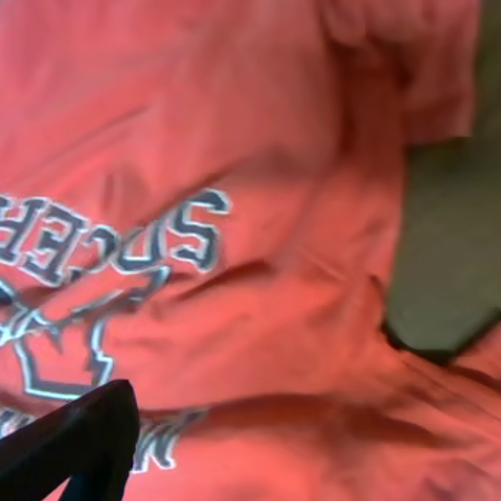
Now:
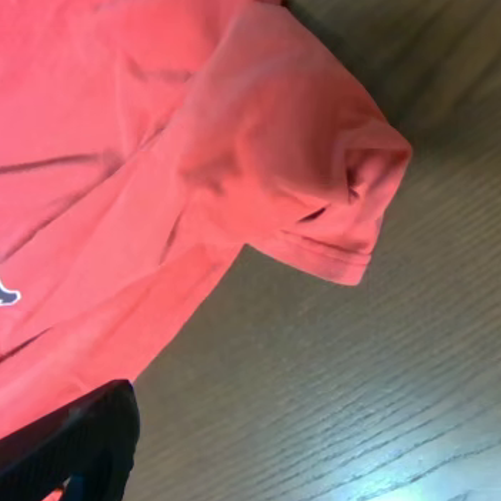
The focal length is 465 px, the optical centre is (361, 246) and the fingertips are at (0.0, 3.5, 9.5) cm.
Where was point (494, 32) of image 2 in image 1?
[491, 81]
